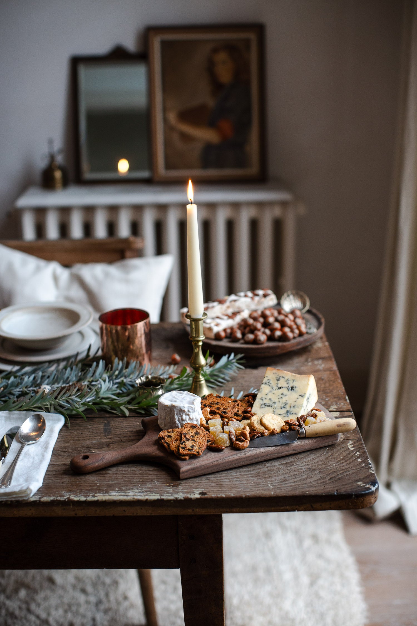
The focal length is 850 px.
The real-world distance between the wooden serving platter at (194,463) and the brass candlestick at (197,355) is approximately 23 cm.
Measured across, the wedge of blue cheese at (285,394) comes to 10 cm.
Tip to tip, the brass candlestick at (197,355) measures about 14 cm.
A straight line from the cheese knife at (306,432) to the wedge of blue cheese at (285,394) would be 10 cm long.
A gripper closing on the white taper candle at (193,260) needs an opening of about 2 cm.
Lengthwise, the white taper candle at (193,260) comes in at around 22 cm.
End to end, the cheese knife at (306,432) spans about 17 cm.
